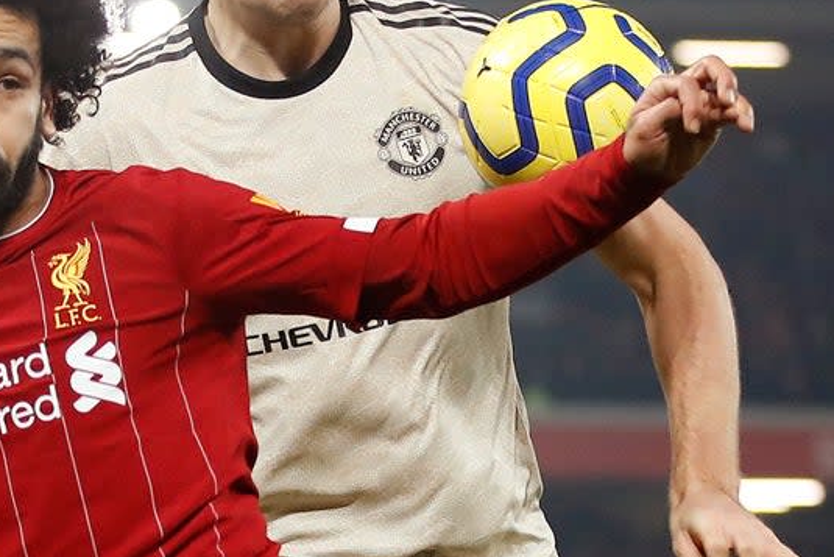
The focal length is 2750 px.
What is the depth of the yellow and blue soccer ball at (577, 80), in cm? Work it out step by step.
Opposite edges: (466, 70), (670, 70)
Actual size ≈ 32.7 cm
Size in the image = 670 - 466 = 204 px
Distance from the camera = focal length * actual size / size in the image = 2750 * 32.7 / 204 = 440.8 cm
